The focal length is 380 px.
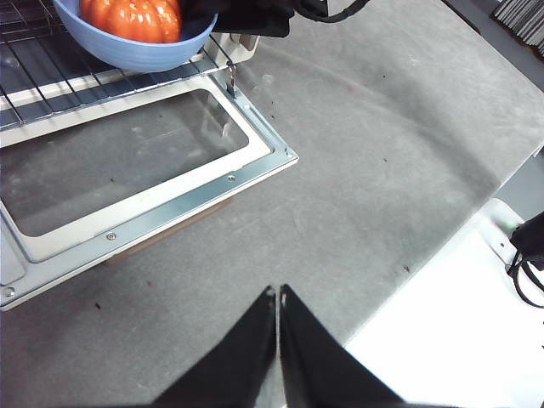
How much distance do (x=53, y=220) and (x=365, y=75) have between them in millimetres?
499

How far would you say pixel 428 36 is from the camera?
0.78m

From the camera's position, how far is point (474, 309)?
451 millimetres

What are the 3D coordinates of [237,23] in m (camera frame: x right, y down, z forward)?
(-0.038, -0.171, 0.365)

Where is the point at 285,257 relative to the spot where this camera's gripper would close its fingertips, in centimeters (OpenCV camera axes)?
(0.6, 2.6, 27.7)

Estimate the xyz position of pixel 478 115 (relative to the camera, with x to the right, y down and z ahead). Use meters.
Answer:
(0.352, -0.157, 0.684)

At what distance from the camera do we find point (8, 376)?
0.891ft

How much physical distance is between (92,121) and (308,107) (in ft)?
0.90

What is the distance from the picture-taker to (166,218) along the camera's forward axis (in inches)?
13.03

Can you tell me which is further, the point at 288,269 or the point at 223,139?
the point at 223,139

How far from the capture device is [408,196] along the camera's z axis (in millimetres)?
514

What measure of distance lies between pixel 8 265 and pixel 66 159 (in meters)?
0.13

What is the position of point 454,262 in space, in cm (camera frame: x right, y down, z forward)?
(21.7, 7.2, 47.9)

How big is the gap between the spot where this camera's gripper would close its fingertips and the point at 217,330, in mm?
237

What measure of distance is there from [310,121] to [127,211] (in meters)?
0.29

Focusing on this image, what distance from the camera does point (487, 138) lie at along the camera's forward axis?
0.66m

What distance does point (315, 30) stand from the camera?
25.40 inches

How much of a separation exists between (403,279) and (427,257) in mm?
53

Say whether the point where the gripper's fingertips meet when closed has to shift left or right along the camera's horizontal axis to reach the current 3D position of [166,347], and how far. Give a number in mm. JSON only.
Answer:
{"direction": "left", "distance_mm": 93}

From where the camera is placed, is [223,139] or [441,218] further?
[441,218]

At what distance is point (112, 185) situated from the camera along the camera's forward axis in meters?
0.38

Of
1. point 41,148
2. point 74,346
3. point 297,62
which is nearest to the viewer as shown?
point 74,346

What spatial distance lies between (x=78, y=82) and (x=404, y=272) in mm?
393

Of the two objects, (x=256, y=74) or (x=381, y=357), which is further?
(x=256, y=74)

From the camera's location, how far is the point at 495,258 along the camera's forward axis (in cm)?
50.8

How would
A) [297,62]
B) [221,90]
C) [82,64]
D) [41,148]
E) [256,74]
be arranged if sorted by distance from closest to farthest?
[41,148] < [82,64] < [221,90] < [256,74] < [297,62]

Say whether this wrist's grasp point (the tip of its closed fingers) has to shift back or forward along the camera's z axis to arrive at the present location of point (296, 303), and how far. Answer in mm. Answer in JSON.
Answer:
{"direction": "back", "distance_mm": 21}
